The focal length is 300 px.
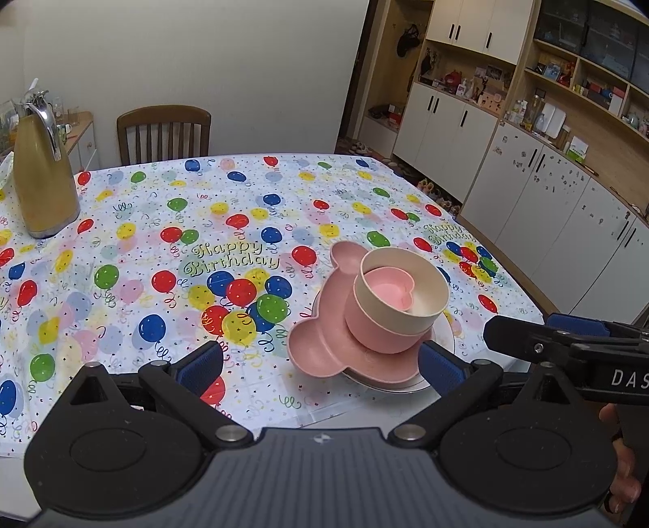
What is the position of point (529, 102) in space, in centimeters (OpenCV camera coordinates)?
(165.3, -132.9, 171.0)

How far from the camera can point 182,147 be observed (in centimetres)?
120.4

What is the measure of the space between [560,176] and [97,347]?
2353 millimetres

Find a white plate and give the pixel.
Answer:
(445, 339)

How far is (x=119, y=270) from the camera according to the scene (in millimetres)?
412

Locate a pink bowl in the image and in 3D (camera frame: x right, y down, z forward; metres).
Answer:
[377,339], at (0.067, 0.081, 0.345)

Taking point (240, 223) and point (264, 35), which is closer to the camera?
point (240, 223)

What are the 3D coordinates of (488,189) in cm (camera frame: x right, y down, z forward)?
(131.0, -63.4, 205.5)

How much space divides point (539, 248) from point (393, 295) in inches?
79.13

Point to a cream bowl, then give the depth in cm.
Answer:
[426,303], 36.7 cm

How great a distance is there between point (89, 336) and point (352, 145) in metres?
3.318

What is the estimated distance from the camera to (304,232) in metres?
0.575

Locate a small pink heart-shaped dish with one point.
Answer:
[387, 291]

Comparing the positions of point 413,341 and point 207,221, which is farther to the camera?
point 207,221

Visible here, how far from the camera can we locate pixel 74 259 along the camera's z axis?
384 millimetres

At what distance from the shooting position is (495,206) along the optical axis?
80.05 inches

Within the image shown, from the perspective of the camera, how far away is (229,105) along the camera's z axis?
124.9cm

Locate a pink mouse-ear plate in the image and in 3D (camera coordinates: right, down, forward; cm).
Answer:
(314,351), at (-0.7, 9.1, 33.2)

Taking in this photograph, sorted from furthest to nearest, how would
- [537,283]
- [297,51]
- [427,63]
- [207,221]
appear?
[427,63] > [537,283] > [297,51] > [207,221]

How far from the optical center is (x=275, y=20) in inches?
40.70

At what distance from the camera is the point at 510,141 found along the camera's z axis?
5.815 ft

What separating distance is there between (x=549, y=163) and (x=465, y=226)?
0.934 m
